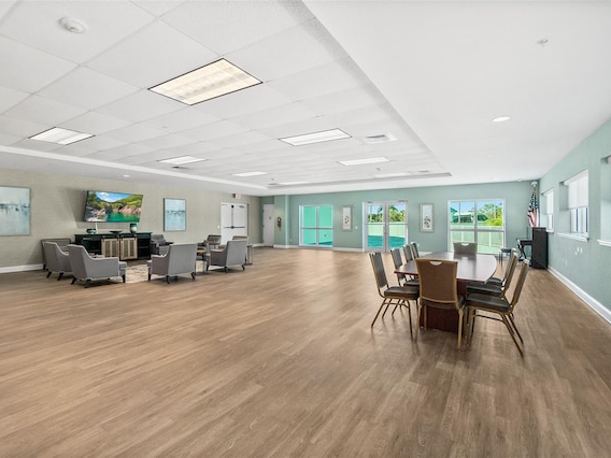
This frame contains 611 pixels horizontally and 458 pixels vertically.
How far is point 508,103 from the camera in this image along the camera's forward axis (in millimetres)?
3749

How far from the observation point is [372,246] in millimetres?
14015

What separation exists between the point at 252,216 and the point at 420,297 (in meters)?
13.7

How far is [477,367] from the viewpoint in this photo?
9.37 ft

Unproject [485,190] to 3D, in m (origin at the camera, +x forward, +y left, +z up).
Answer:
(11.59, -6.66, 1.41)

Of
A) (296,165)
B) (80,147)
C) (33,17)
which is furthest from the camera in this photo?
(296,165)

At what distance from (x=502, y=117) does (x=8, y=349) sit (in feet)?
21.3

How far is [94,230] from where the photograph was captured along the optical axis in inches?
397

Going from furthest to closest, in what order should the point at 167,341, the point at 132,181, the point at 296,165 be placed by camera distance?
the point at 132,181 → the point at 296,165 → the point at 167,341

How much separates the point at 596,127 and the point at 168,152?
757 centimetres

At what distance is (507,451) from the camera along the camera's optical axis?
181 centimetres

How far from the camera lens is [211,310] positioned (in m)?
4.75

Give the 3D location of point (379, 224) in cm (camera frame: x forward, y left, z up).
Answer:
(1382, -325, 21)

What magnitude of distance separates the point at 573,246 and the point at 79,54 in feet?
26.7

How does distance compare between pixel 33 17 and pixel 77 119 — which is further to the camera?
pixel 77 119

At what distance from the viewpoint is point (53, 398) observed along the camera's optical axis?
2.39m

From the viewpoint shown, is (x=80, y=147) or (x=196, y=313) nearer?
(x=196, y=313)

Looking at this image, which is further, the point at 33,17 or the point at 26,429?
the point at 33,17

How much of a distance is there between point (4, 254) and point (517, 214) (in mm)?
15855

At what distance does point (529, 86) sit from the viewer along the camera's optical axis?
326 cm

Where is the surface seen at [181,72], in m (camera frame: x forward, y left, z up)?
(3.33, 1.32, 1.66)

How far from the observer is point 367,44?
253 centimetres

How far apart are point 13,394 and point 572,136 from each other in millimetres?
7633
